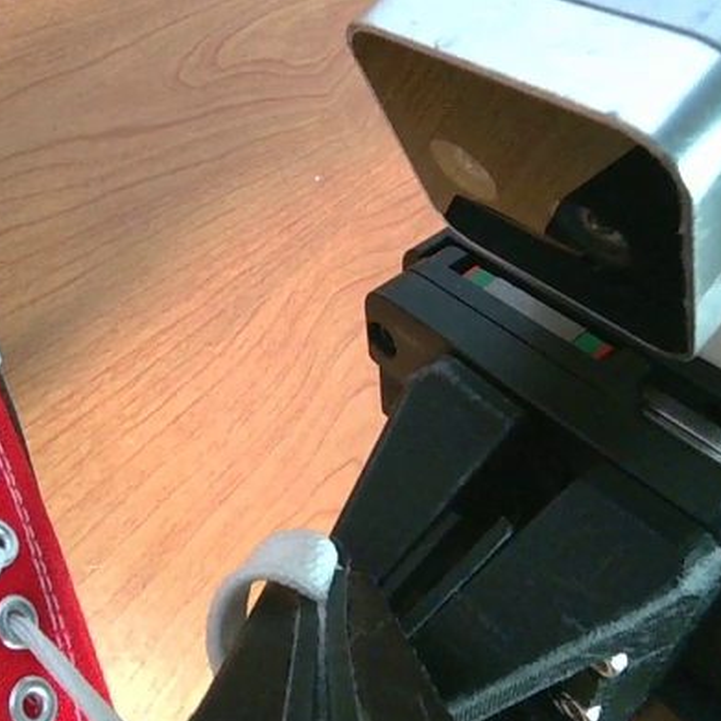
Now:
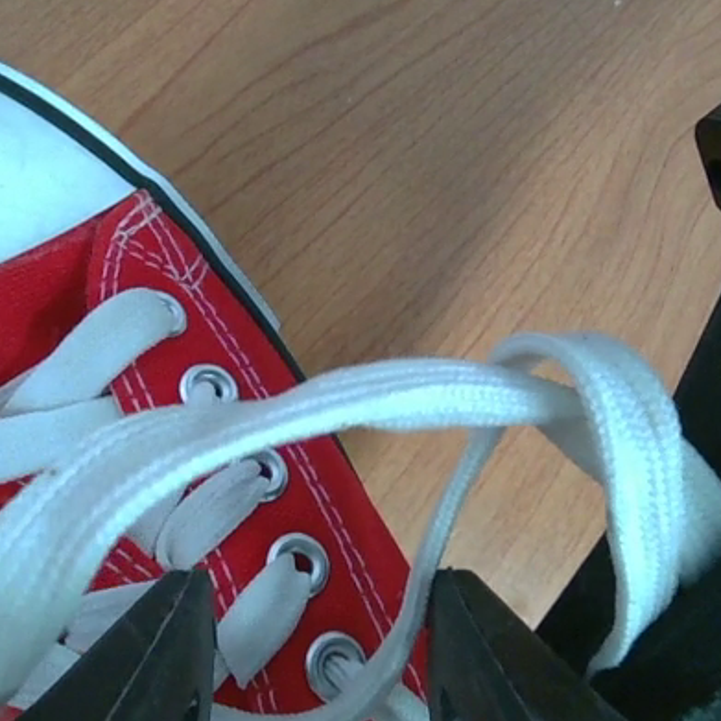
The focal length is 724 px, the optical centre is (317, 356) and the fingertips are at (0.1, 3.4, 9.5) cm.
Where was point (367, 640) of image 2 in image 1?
[42, 606]
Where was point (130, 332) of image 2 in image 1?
out of view
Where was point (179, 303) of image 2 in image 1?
out of view
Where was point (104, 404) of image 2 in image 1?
out of view
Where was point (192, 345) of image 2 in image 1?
out of view
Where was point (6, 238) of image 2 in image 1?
out of view
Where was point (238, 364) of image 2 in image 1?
out of view
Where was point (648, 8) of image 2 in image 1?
[337, 189]
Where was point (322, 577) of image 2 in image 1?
[12, 555]
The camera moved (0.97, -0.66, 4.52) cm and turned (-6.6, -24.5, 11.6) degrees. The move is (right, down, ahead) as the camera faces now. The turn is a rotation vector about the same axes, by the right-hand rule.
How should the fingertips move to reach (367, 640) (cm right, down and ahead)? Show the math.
In image 1: (42, 606)
Lens distortion: small
With the camera's turn undone = (42, 606) rotated by (6.6, 24.5, -11.6) degrees = (408, 521)
Shift in y = 521 - 640 = -119 px
Pixels from centre = 521 - 356 = 165 px
Depth = (focal length × move down - pixels from centre × move ahead) / shift = (724 × (-0.66) - 165 × 4.52) / (-119) = (-477.84 - 745.8) / (-119) = -1223.64 / (-119) = 10.3 cm
Right of the camera = (x - centre x) × depth / focal length = (367 - 317) × 10.3 / 724 = 0.7 cm
Down from the camera = (y - centre y) × depth / focal length = (640 - 356) × 10.3 / 724 = 4.0 cm
Offset = (right, down, depth) - fingertips = (0.7, 4.0, 10.3) - (0.1, 3.4, 9.5) = (0.6, 0.6, 0.8) cm
Between the fingers? yes
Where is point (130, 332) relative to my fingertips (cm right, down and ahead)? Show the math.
In image 1: out of view, so can't triangulate
Depth by eye ≈ 11.7 cm
Right of the camera = (x - centre x) × depth / focal length = (130 - 317) × 11.7 / 724 = -3.0 cm
Down from the camera = (y - centre y) × depth / focal length = (332 - 356) × 11.7 / 724 = -0.4 cm
Offset = (right, down, depth) - fingertips = (-3.0, -0.4, 11.7) - (0.1, 3.4, 9.5) = (-3.1, -3.8, 2.2) cm
Between the fingers? no
